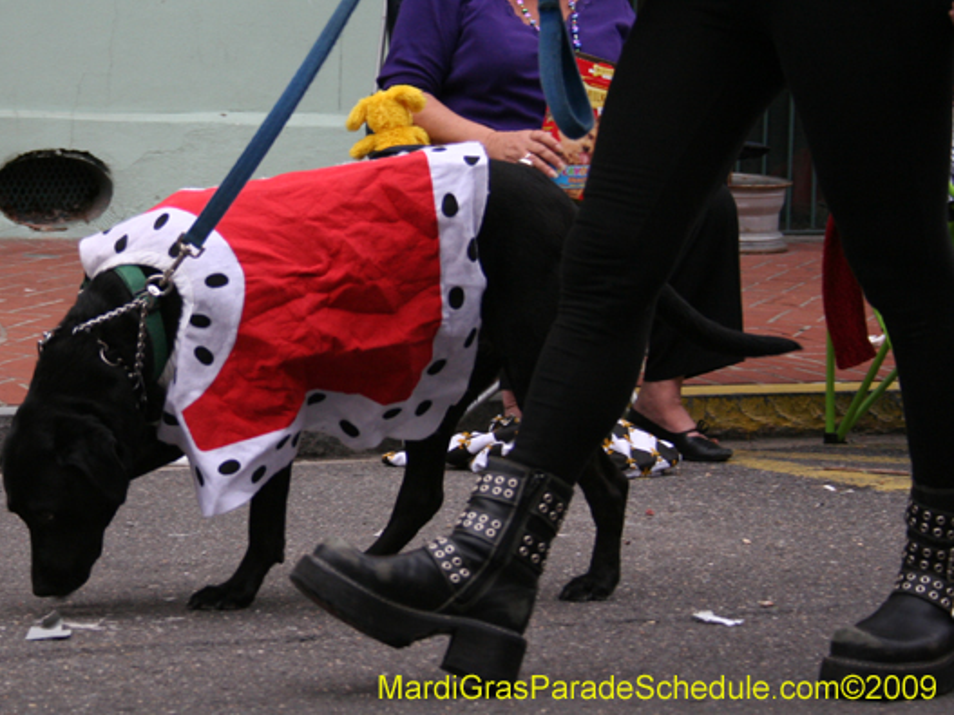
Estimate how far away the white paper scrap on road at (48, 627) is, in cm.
564.5
